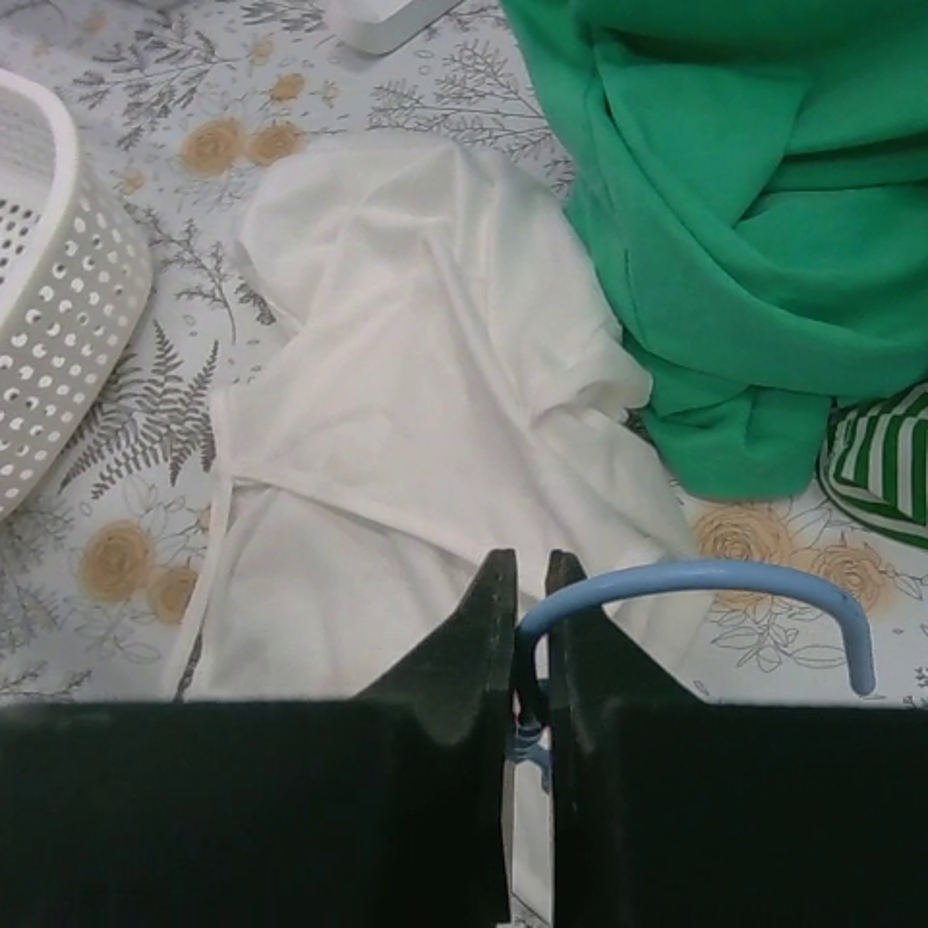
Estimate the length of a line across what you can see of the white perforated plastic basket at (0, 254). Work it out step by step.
True span ~ 18.5 cm
Edge pixels: (37, 84), (37, 482)
Apparent span = 482 - 84 = 398 px
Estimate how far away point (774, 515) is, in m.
0.301
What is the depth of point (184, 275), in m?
0.407
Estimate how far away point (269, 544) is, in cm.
34.7
